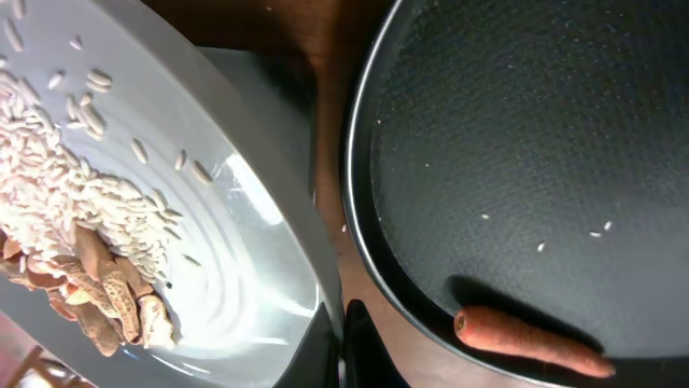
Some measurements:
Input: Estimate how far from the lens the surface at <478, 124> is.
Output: Approximately 7.7 in
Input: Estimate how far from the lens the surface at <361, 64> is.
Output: Approximately 7.0 in
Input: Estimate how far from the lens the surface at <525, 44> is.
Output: Approximately 6.7 in
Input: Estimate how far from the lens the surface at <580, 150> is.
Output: Approximately 7.6 in
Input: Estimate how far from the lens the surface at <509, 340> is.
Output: Approximately 9.7 in
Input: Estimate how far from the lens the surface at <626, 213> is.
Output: Approximately 8.1 in
